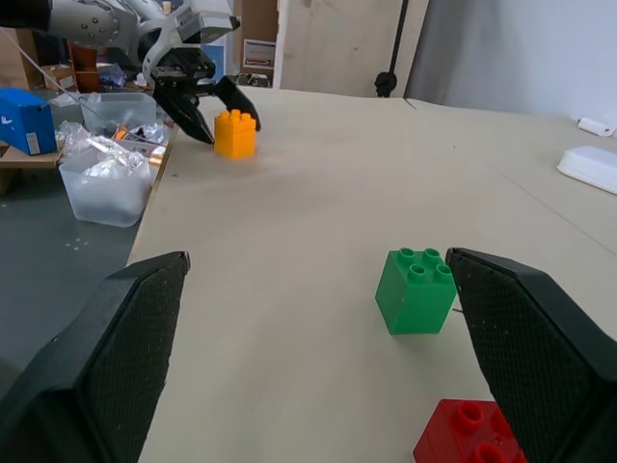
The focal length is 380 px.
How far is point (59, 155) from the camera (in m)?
1.260
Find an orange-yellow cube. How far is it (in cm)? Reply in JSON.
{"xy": [236, 133], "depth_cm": 40.1}
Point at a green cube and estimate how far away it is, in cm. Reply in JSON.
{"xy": [415, 288], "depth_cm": 20.6}
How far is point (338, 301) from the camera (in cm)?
24.0
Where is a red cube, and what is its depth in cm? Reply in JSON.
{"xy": [471, 434], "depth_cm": 13.4}
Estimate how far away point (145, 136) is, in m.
1.423
